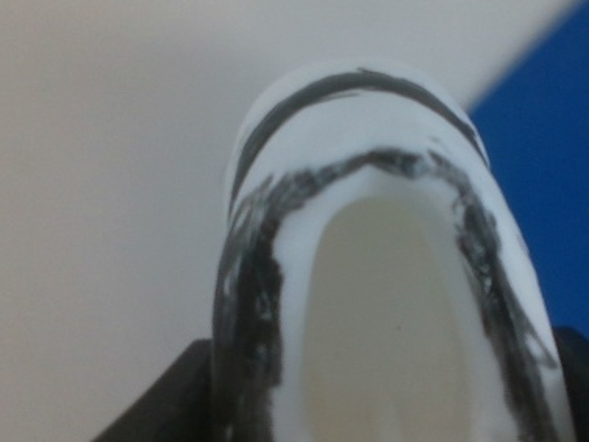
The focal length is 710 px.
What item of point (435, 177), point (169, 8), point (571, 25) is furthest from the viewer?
point (169, 8)

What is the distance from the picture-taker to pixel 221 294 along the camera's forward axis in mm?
104

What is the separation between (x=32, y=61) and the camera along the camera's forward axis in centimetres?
18.9

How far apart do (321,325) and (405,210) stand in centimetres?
2.1

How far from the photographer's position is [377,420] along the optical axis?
0.103m

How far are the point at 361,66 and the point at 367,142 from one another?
77 mm

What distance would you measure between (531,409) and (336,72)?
101 millimetres

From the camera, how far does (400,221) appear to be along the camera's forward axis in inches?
3.93

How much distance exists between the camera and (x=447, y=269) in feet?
0.325

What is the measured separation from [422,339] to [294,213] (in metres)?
0.026

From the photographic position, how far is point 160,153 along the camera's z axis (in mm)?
188

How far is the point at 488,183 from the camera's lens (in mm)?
167

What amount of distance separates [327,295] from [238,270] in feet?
0.044

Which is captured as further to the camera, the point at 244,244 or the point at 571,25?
the point at 571,25

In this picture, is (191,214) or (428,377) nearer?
(428,377)

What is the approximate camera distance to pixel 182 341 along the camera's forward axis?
0.650ft

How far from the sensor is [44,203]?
19.7cm

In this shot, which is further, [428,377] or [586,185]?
[586,185]

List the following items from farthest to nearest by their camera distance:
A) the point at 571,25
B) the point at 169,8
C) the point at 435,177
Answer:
the point at 169,8
the point at 571,25
the point at 435,177

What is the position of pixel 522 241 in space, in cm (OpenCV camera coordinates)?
(5.5, 0.5, 16.8)

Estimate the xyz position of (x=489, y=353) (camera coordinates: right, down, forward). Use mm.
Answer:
(27, 19, 97)

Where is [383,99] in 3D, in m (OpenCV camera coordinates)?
(0.021, -0.029, 0.166)
